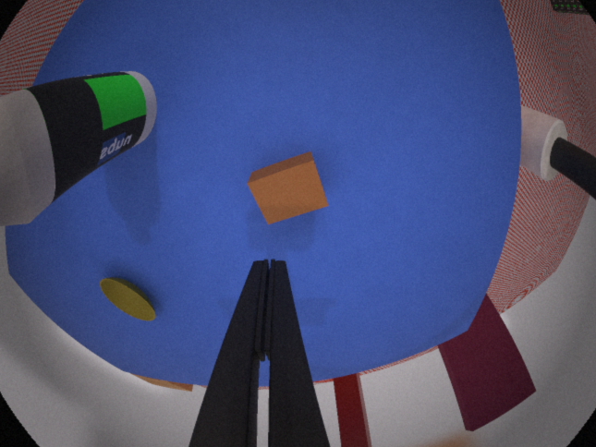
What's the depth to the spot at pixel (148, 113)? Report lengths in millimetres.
roughly 121 millimetres
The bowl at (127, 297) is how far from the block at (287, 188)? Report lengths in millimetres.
roughly 337 millimetres
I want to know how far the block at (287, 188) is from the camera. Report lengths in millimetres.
roughly 153 millimetres
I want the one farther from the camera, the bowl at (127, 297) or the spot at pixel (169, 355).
the spot at pixel (169, 355)
